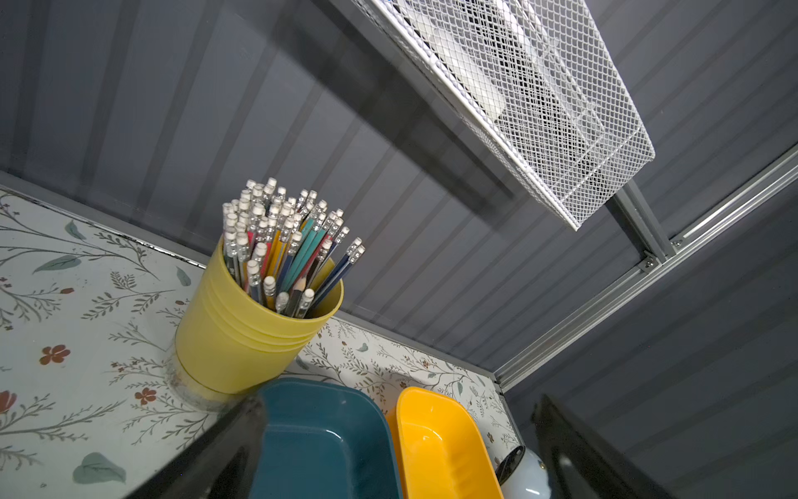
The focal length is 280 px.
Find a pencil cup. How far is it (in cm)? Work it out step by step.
Position in the image: (237, 344)
Edge pixels: (191, 302), (298, 352)
Span in pixels = √((298 − 191)² + (352 − 302)²) = 118 px
Real span ≈ 9.6 cm
Depth = focal length × real span / span in pixels = 280 × 9.6 / 118 = 22.8 cm
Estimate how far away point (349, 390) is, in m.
0.317
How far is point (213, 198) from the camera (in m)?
0.376
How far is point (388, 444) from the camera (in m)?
0.302
